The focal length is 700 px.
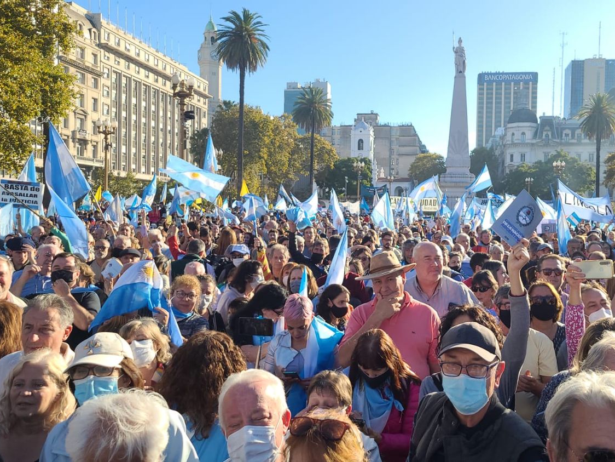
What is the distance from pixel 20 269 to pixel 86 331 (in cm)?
235

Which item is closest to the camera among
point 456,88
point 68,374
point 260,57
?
point 68,374

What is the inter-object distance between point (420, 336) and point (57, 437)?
2.36m

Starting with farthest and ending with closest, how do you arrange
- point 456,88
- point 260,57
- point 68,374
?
point 456,88
point 260,57
point 68,374

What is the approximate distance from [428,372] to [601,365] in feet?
5.12

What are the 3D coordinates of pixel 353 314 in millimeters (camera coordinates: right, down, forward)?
(320, 582, 4892)

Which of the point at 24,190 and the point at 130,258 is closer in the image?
the point at 130,258

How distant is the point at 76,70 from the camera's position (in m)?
69.0

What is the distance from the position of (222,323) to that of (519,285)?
296 cm

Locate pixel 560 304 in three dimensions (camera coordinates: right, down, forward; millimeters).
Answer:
(1768, 517, 4814)

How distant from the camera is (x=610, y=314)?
4967 mm

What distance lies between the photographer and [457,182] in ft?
187

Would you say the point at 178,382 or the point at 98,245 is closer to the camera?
the point at 178,382

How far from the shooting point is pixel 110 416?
8.85ft

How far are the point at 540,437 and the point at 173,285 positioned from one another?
3.59 m

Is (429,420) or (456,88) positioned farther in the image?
(456,88)

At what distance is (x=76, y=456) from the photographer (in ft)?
8.75

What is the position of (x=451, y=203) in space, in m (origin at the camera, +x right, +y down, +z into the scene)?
(10.90, -2.07, 52.52)

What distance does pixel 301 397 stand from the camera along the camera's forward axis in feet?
14.0

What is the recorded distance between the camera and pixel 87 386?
142 inches

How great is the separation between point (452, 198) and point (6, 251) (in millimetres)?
47202

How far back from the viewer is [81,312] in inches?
216

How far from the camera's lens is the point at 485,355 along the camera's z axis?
293 centimetres
